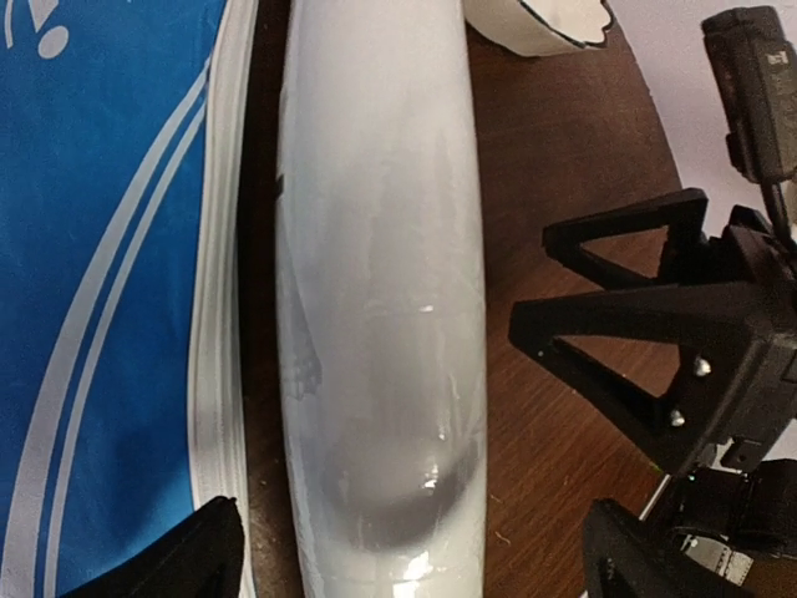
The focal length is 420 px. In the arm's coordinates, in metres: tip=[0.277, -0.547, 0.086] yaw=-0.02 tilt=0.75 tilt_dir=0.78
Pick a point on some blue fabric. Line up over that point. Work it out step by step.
Blue fabric: pixel (95, 74)
Where the gripper would land: (385, 510)
Error right in the picture ≈ -0.091 m
Error up in the picture ≈ 0.125 m
Picture right, in the arm's axes = (cos(yaw), sin(yaw)) = (cos(-0.02), sin(-0.02)) = (1.000, -0.020)
Picture up, in the arm's axes = (-sin(yaw), cos(yaw)) = (0.020, 1.000)
Move = error right × picture right + error up × picture up = -0.091 × (1.000, -0.020) + 0.125 × (0.020, 1.000) = (-0.088, 0.127) m
Target = tip + move = (0.277, -0.547) + (-0.088, 0.127) = (0.189, -0.420) m
Length of the move = √((-0.088)² + 0.127²) = 0.155 m
Lined up before the move (within 0.02 m)? 0.155 ≥ 0.02, so no
